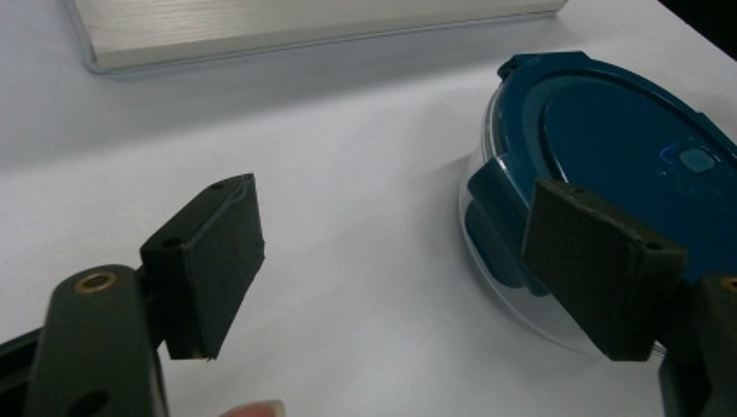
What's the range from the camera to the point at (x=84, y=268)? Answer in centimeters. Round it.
It's about 14 centimeters away.
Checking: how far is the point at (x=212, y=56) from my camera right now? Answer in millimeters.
About 210 millimeters from the camera.
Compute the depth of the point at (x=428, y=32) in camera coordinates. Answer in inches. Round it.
Approximately 11 inches.
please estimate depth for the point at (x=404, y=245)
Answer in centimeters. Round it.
The camera is 19 centimeters from the point at (x=404, y=245).
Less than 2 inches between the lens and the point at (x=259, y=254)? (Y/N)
N.
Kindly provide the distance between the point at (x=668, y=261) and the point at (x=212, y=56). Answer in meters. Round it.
0.22 meters or so.
